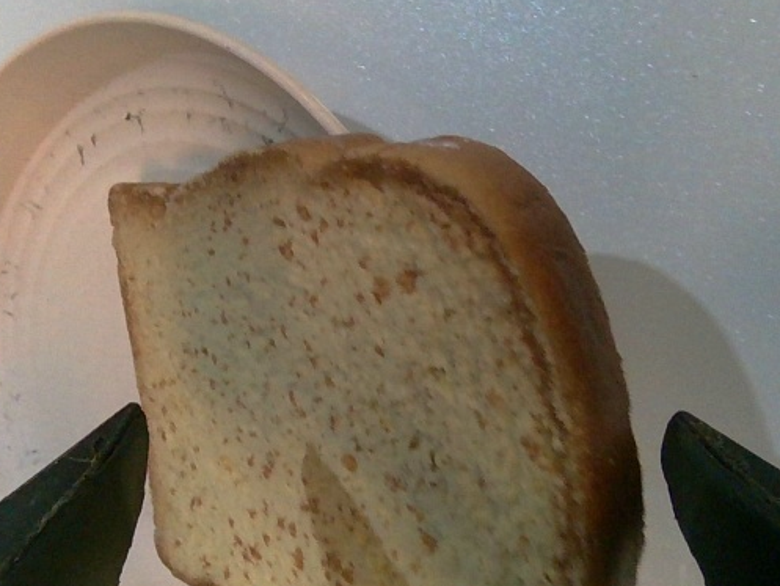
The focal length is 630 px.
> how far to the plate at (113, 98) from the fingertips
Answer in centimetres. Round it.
About 15 centimeters.
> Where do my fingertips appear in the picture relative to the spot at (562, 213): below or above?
Below.
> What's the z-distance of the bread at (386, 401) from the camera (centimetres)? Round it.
About 10 centimeters.
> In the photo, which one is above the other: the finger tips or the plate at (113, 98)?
The plate at (113, 98).
